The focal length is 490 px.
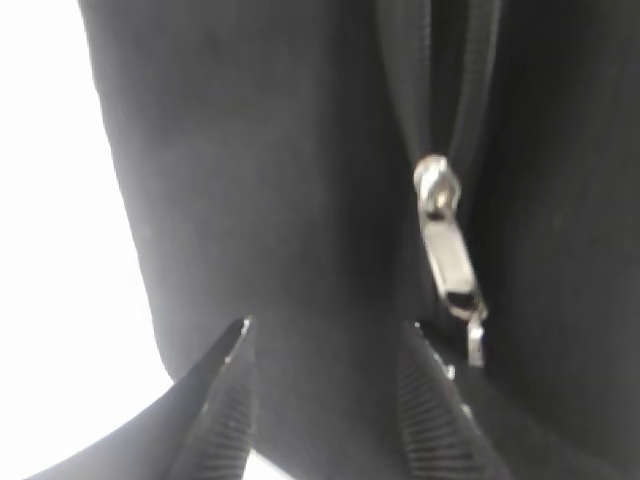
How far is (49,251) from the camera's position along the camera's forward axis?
24.1 centimetres

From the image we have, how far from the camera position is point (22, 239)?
0.247 meters

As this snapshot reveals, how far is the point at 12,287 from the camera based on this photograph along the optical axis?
8.93 inches

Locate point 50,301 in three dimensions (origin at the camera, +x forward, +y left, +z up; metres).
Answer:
(0.220, 0.120, -0.035)

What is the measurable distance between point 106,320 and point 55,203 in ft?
0.290

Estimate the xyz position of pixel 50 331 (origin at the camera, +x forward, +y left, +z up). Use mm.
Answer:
(210, 114, -46)

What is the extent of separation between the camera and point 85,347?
20.4cm

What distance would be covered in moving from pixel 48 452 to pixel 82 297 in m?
0.068

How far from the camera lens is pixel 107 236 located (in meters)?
0.245

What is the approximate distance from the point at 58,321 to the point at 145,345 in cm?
4.3

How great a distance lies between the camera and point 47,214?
259mm

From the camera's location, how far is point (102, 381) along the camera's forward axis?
7.59 inches

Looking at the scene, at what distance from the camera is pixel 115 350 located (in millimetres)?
202

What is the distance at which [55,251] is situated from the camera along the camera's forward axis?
0.240 m

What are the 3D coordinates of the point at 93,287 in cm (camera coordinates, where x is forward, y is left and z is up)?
(22.4, 10.3, -2.9)
